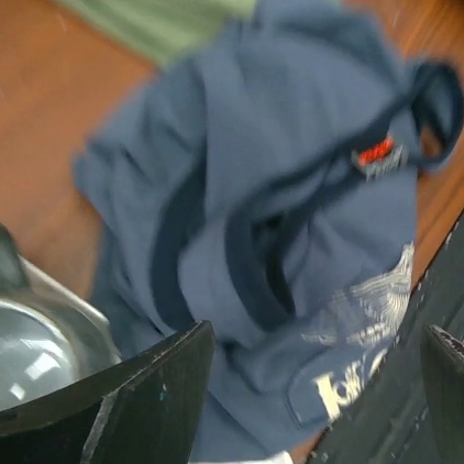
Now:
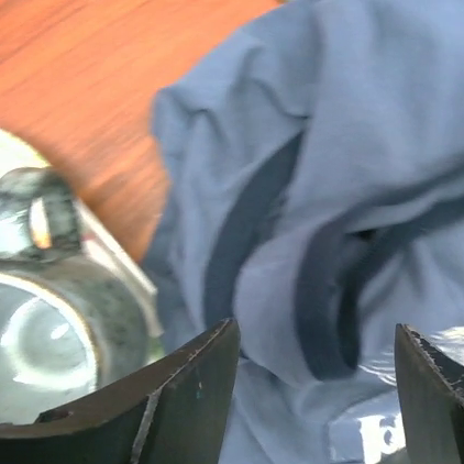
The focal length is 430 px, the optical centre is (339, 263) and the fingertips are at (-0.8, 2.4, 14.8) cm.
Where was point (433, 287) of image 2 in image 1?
[340, 251]
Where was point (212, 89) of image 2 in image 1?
[125, 136]
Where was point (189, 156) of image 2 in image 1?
[116, 188]
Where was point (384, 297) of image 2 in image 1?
[302, 266]
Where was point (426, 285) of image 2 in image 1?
[333, 250]
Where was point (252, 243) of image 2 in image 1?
[183, 244]
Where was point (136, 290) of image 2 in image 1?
[89, 318]
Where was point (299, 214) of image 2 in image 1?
[216, 211]
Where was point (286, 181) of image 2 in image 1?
[201, 194]
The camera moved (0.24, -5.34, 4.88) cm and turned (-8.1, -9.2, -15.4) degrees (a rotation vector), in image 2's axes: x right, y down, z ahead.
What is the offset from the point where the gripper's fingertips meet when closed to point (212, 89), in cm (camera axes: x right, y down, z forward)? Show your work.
Same point in image 1: (125, 136)
Lens distortion: small
With the camera's turn undone = (125, 136) rotated by (8.1, 9.2, 15.4) degrees = (243, 32)
Disparity in y = 32 - 89 = -57 px
Pixels from centre = 32 - 263 = -231 px
Depth = (focal length · move down - pixels from centre · move ahead) / disparity = (430 · (-5.34) - (-231) · 4.88) / (-57) = (-2296.2 - (-1127.28)) / (-57) = -1168.92 / (-57) = 20.5 cm
Right of the camera = (x - centre x) · depth / focal length = (212 - 339) · 20.5 / 430 = -6.1 cm
Down from the camera = (y - centre y) · depth / focal length = (89 - 263) · 20.5 / 430 = -8.3 cm
Offset = (right, down, depth) - fingertips = (-6.1, -8.3, 20.5) - (-0.8, 2.4, 14.8) = (-5.3, -10.7, 5.7) cm
Would the fingertips close on that exact spot? no
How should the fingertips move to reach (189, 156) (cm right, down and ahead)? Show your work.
Same point in image 1: (116, 188)
Lens distortion: small
With the camera's turn undone = (116, 188) rotated by (8.1, 9.2, 15.4) degrees = (224, 84)
Disparity in y = 84 - 156 = -72 px
Pixels from centre = 84 - 263 = -179 px
Depth = (focal length · move down - pixels from centre · move ahead) / disparity = (430 · (-5.34) - (-179) · 4.88) / (-72) = (-2296.2 - (-873.52)) / (-72) = -1422.68 / (-72) = 19.8 cm
Right of the camera = (x - centre x) · depth / focal length = (189 - 339) · 19.8 / 430 = -6.9 cm
Down from the camera = (y - centre y) · depth / focal length = (156 - 263) · 19.8 / 430 = -4.9 cm
Offset = (right, down, depth) - fingertips = (-6.9, -4.9, 19.8) - (-0.8, 2.4, 14.8) = (-6.1, -7.3, 5.0) cm
Would the fingertips close on that exact spot? no
